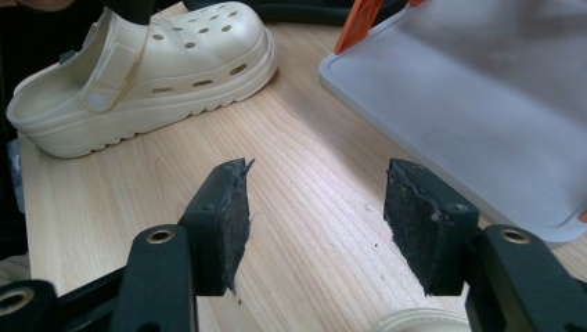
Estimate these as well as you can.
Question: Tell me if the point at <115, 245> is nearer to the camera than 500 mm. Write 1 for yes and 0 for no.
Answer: 1

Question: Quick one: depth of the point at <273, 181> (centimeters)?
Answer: 24.9 cm.

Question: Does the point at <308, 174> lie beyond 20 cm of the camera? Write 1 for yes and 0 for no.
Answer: 1

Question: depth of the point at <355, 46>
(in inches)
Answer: 12.1 in.

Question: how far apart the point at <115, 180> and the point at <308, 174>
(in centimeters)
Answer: 18.1 cm.

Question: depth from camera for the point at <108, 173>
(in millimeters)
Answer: 286 mm.

